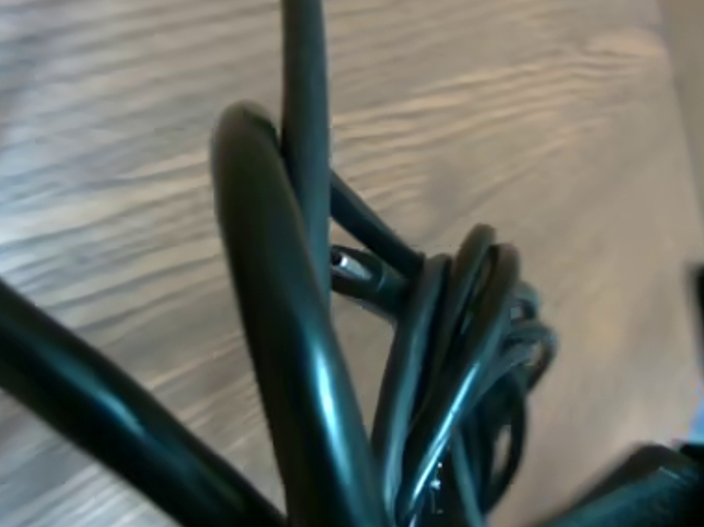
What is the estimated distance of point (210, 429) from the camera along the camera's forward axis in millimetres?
231

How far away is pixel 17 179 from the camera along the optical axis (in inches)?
7.68

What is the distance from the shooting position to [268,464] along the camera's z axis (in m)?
0.248

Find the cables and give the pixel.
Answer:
(430, 359)

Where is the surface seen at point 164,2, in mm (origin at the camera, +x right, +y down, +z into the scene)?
(-71, -99, 238)

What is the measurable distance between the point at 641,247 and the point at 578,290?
0.155 meters

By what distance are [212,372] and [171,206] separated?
6.4cm

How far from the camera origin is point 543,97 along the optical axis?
1.490ft

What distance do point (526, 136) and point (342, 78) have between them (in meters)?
0.181

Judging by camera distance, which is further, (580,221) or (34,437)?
(580,221)

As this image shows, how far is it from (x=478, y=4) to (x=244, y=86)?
215 mm

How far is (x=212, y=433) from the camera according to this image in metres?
0.232

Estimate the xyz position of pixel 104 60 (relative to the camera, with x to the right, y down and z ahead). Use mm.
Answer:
(-86, -71, 219)

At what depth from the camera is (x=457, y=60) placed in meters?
0.376

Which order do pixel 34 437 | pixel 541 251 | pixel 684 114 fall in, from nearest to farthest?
pixel 34 437, pixel 541 251, pixel 684 114

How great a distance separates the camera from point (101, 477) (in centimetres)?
20.2

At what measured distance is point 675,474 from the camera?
0.158 meters

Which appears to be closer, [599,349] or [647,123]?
[599,349]
